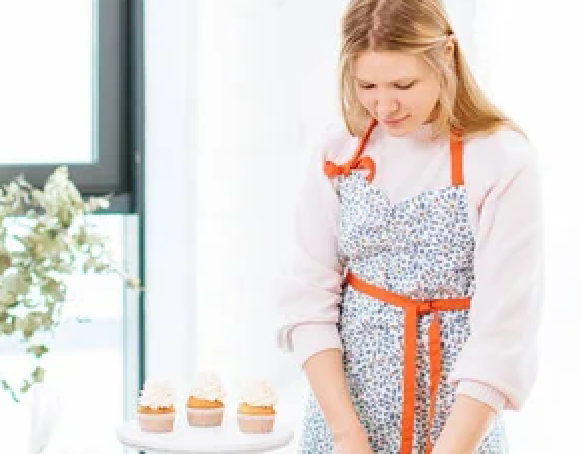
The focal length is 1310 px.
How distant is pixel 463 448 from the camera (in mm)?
1714

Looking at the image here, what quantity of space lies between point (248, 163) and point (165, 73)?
28cm

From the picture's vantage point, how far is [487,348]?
1.73 meters

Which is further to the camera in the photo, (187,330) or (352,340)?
(187,330)

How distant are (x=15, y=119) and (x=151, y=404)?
1.50m

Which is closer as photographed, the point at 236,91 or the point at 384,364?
the point at 384,364

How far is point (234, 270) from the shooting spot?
2.95 meters

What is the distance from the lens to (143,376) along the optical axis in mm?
3125

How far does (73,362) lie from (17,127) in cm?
56

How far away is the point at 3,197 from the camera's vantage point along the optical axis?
2.60 metres

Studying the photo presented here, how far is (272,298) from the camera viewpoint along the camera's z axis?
2.93 m

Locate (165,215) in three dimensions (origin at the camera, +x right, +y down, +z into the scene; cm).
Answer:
(-28, -3, 299)

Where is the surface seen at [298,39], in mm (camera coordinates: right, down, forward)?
(17, -413, 2873)

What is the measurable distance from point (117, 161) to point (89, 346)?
17.2 inches

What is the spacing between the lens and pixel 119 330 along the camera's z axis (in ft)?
10.3

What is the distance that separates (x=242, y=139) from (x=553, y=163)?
708mm

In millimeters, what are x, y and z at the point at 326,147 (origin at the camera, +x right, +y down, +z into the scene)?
(54, -118, 1949)

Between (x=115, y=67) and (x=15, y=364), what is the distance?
762mm

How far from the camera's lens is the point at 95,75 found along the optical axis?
308 cm

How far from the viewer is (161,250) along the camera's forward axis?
3007 millimetres

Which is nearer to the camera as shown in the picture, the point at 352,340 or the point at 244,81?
the point at 352,340
